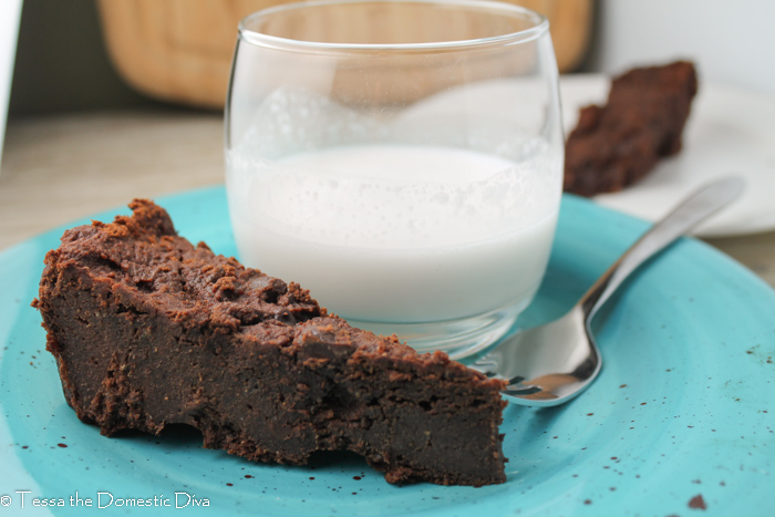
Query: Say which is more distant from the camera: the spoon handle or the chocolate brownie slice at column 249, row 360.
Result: The spoon handle.
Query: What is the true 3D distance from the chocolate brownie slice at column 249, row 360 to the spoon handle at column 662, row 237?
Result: 132 millimetres.
